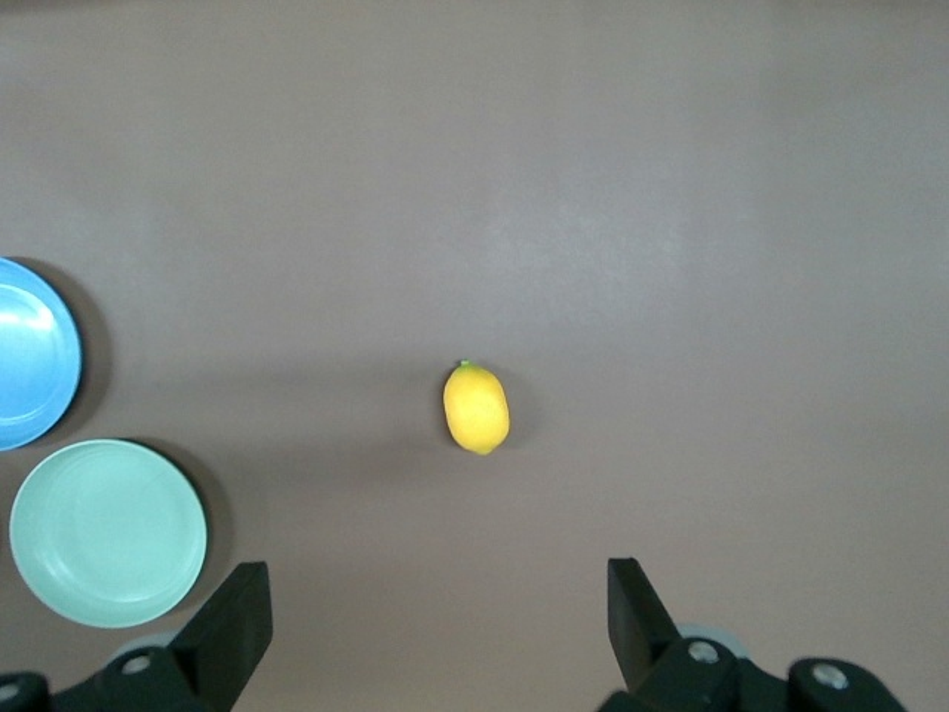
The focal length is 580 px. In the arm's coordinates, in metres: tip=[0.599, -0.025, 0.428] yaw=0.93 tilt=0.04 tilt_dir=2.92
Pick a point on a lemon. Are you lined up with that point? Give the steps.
Lemon: at (476, 404)
Going straight down, the gripper lands at: (470, 390)
Error right in the picture ≈ 0.006 m
Error up in the picture ≈ -0.013 m
Picture right, in the arm's axes = (cos(yaw), sin(yaw)) = (cos(0.93), sin(0.93)) = (0.598, 0.802)
Picture up, in the arm's axes = (-sin(yaw), cos(yaw)) = (-0.802, 0.598)
Move = error right * picture right + error up * picture up = 0.006 * (0.598, 0.802) + (-0.013) * (-0.802, 0.598) = (0.014, -0.003) m
Target = tip + move = (0.599, -0.025) + (0.014, -0.003) = (0.613, -0.028) m
Distance to move = sqrt(0.014^2 + (-0.003)^2) = 0.014 m
Lined up (within 0.02 m)? 0.014 < 0.02, so yes
